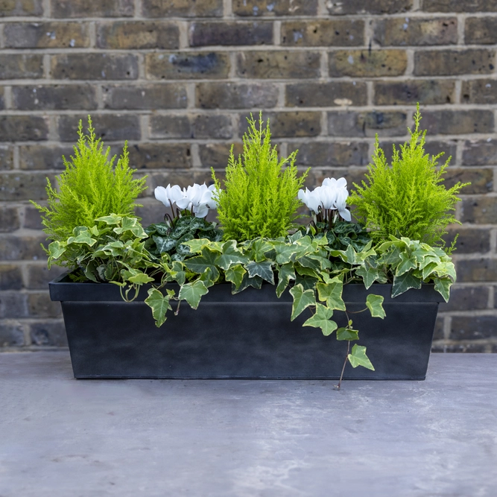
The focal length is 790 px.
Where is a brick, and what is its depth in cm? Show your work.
Location: (95, 66)
Edges: (51, 66), (137, 67)
Span in the image = sqrt((137 - 51)**2 + (67 - 66)**2) = 86 px
Real span ~ 21.8 cm
Distance from the camera = focal length * real span / span in the image = 790 * 21.8 / 86 = 200.3 cm
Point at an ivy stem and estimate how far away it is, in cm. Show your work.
Location: (344, 364)
Edges: (338, 389), (349, 340)
Span in the image = sqrt((349 - 338)**2 + (389 - 340)**2) = 50 px
Real span ~ 10.0 cm
Distance from the camera = focal length * real span / span in the image = 790 * 10.0 / 50 = 158.0 cm
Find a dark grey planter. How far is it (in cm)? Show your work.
Location: (241, 334)
Edges: (68, 331), (431, 337)
Span in the image = sqrt((431 - 68)**2 + (337 - 331)**2) = 363 px
Real span ~ 73.6 cm
Distance from the camera = focal length * real span / span in the image = 790 * 73.6 / 363 = 160.2 cm
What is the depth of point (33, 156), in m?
2.03
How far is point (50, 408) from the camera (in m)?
1.48
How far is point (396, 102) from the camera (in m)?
2.01
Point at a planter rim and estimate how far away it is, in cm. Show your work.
Location: (224, 292)
Edges: (51, 292), (442, 298)
Span in the image = sqrt((442 - 51)**2 + (298 - 292)**2) = 391 px
Real span ~ 78.0 cm
Distance from the camera = focal length * real span / span in the image = 790 * 78.0 / 391 = 157.6 cm
